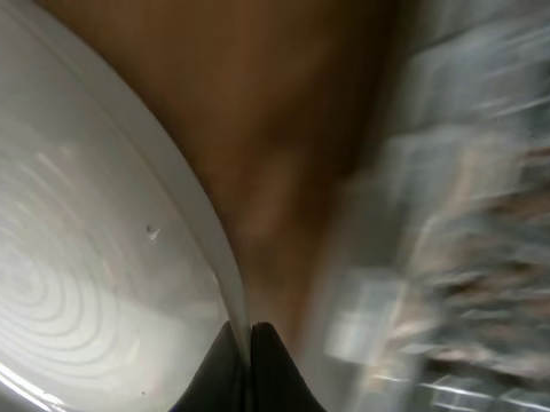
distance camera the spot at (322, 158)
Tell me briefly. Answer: Depth: 9.5 in.
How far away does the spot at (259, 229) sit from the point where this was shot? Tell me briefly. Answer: Approximately 9.9 in.
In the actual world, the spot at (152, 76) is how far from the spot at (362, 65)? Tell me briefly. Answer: Somewhere around 5.1 in.
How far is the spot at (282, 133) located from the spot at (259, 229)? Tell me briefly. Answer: roughly 2.6 in
